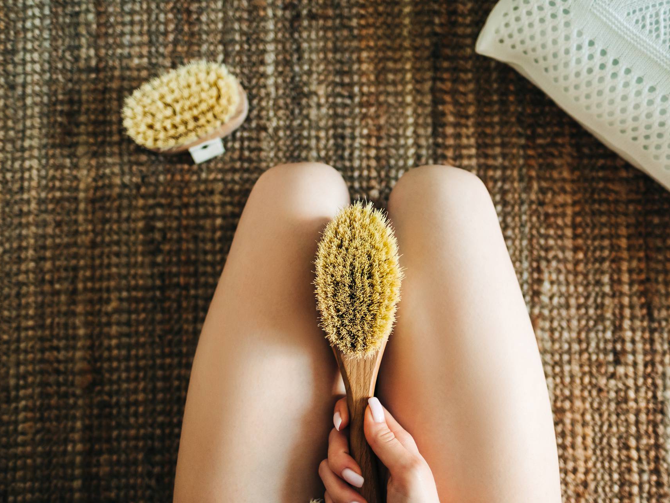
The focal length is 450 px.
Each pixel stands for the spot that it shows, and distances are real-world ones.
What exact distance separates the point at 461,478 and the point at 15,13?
0.93 meters

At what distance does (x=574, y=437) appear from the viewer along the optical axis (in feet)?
2.17

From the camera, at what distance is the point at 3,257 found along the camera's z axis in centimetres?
71

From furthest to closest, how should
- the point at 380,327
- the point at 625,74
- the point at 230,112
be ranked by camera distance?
the point at 230,112, the point at 625,74, the point at 380,327

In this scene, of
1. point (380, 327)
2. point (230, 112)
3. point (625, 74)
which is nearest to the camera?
point (380, 327)

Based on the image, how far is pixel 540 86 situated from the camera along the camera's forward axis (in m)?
0.63

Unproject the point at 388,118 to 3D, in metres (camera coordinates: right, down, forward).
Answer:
(0.08, -0.21, 0.70)

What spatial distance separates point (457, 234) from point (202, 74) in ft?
1.43

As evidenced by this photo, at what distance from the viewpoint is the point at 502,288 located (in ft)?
1.59

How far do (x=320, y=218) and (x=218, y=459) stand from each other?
0.92 feet

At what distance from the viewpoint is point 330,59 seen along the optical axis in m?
0.71

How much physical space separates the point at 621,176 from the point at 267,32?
603mm

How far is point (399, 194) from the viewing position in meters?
0.56

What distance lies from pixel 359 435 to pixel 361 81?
1.72ft

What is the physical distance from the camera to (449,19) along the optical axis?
2.32 ft

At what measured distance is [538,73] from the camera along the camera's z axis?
61 centimetres

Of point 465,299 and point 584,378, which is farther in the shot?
point 584,378

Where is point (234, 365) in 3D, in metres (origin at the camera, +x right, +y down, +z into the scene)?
(-0.10, 0.12, 0.47)

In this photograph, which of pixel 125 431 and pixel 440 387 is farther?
pixel 125 431

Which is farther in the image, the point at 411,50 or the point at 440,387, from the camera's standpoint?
the point at 411,50

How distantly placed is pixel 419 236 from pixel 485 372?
0.53ft

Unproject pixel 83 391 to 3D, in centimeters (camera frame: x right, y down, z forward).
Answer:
(-38, 21, 70)

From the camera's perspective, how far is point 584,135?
69cm
